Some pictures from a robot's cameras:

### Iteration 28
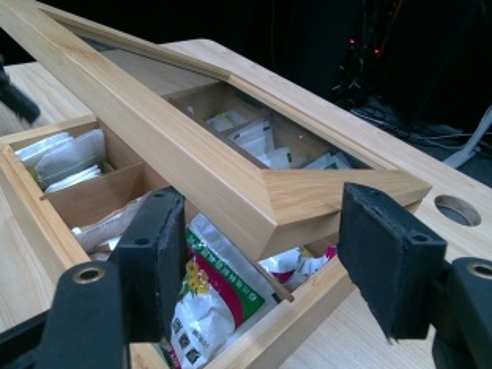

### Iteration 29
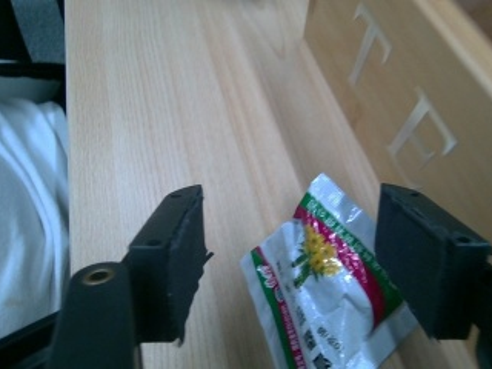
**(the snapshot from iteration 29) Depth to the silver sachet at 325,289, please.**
approx. 0.128m

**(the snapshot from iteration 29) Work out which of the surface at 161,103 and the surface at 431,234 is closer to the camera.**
the surface at 431,234

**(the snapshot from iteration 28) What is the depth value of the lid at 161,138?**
approx. 0.107m

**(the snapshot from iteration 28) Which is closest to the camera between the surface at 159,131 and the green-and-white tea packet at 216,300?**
the surface at 159,131

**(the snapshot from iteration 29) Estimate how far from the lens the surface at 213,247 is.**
approx. 0.147m

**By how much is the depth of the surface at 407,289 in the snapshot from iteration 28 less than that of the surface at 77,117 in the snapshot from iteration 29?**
0.108m

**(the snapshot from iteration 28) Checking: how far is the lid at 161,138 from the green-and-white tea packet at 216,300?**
approx. 0.106m

